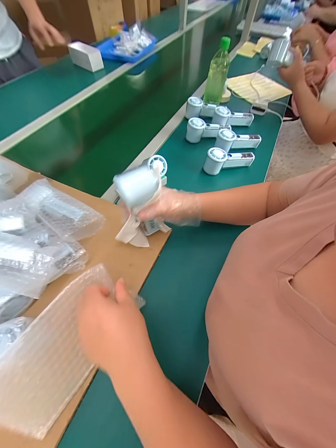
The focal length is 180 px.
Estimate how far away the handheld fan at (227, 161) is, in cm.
53.1
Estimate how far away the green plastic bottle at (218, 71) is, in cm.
63.9
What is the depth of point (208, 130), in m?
0.579
